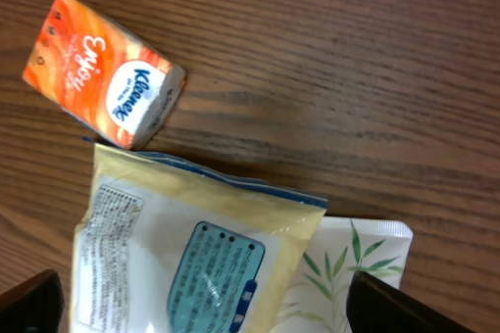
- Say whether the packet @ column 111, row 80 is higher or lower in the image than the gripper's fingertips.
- Higher.
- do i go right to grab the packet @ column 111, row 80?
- No.
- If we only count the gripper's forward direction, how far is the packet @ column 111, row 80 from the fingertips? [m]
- 0.090 metres.
